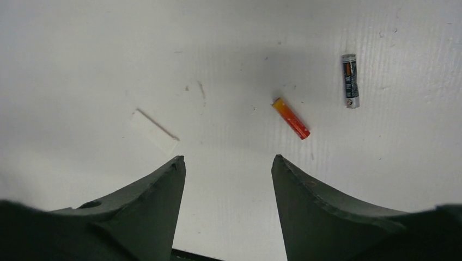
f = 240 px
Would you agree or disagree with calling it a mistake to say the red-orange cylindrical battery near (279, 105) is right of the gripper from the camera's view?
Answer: disagree
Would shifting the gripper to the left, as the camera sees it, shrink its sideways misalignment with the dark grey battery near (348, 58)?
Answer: no
